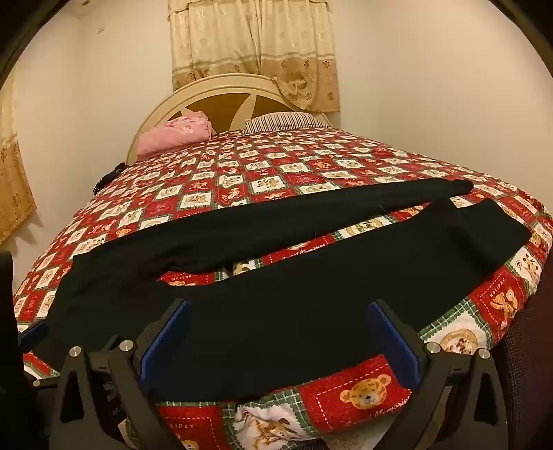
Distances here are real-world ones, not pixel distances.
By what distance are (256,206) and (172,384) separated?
31.5 centimetres

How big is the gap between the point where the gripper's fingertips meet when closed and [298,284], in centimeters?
10.2

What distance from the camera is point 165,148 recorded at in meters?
1.289

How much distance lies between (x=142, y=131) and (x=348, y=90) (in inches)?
76.99

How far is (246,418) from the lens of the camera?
0.132 meters

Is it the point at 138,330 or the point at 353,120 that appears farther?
the point at 353,120

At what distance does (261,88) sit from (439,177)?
1627 mm

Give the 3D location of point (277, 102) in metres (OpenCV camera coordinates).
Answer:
(-0.026, -1.151, 1.546)

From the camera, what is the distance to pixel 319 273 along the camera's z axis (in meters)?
0.230

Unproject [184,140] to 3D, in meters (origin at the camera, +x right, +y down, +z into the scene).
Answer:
(-0.684, -0.709, 1.302)

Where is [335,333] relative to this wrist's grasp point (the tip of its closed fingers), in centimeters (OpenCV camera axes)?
(4.9, 4.9, 4.8)

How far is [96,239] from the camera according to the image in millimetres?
380

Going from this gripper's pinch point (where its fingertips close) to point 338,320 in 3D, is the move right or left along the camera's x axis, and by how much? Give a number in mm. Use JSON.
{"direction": "right", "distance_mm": 53}

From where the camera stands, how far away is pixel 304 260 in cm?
25.0

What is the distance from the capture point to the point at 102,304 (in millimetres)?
229

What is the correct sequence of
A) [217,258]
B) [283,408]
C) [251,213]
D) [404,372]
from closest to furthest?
[404,372] < [283,408] < [217,258] < [251,213]

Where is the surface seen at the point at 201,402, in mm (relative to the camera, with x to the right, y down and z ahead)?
(-71, 147, 142)

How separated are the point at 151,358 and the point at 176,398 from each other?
0.139m

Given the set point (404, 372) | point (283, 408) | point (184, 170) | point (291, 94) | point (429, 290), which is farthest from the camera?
point (291, 94)

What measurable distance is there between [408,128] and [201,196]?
180.5 cm

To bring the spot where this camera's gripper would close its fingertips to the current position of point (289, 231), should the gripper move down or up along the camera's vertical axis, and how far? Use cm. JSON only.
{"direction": "up", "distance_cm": 4.8}

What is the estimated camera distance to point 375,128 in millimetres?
1823

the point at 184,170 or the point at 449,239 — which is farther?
the point at 184,170

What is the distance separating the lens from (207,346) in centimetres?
19.0

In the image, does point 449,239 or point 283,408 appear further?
point 449,239

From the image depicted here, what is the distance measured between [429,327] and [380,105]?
2.212m

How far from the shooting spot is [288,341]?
7.18 inches
